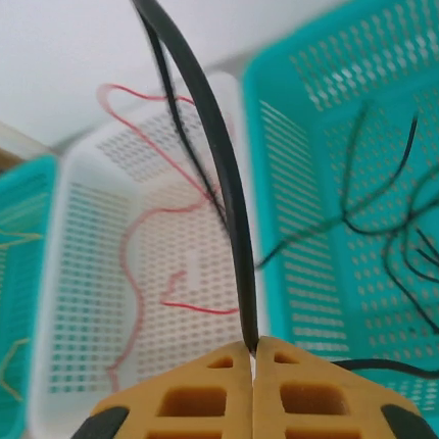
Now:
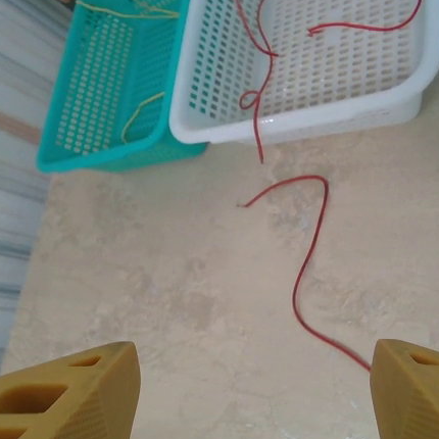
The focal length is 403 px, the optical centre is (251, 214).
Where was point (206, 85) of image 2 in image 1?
[70, 357]
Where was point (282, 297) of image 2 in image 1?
out of view
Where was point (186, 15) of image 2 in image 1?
[42, 284]
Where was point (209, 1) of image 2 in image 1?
[66, 263]
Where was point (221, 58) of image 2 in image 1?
[84, 319]
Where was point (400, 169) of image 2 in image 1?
hidden
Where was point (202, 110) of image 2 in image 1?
[67, 389]
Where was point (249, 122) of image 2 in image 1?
hidden
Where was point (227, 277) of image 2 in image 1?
out of view
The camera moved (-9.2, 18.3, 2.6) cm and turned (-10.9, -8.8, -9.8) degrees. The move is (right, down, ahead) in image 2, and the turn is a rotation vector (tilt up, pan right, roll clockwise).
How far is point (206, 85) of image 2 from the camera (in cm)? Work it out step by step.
Match in image 1: (70, 357)
Lens distortion: small
With the camera's turn undone = (70, 357) rotated by (10.9, 8.8, 9.8) degrees = (132, 246)
Disparity in y = 246 - 85 = 161 px
Pixels from centre = 246 - 214 = 32 px
Depth = (focal length × move down - pixels from centre × move ahead) / disparity = (403 × 18.3 - 32 × 2.6) / 161 = (7374.9 - 83.2) / 161 = 7291.7 / 161 = 45.3 cm
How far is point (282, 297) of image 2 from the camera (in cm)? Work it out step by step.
Match in image 1: out of view, so can't triangulate
Depth by eye ≈ 41.1 cm
